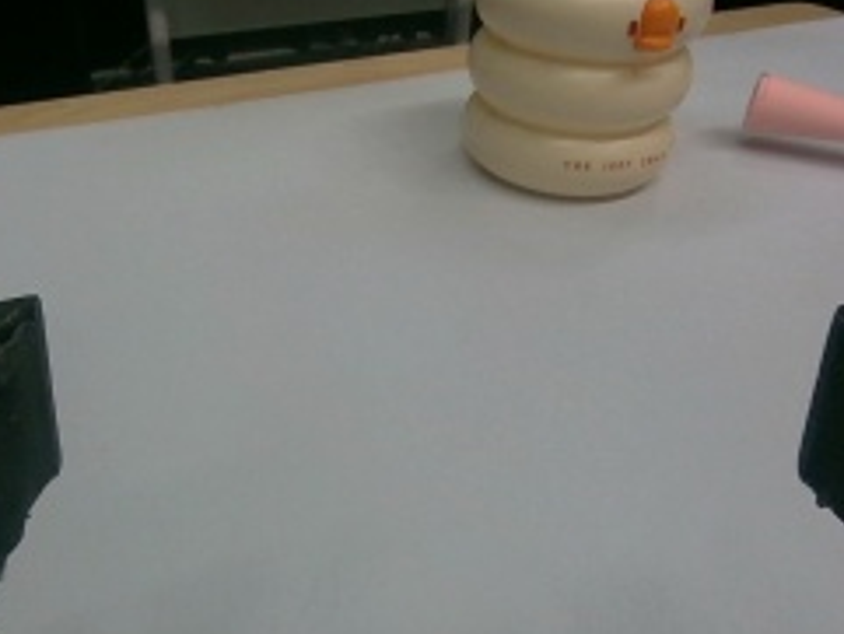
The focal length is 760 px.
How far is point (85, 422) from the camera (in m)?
0.239
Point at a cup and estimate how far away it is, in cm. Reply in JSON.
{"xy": [590, 1], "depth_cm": 30.5}
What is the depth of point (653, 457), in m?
0.230
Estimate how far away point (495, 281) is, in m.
0.303
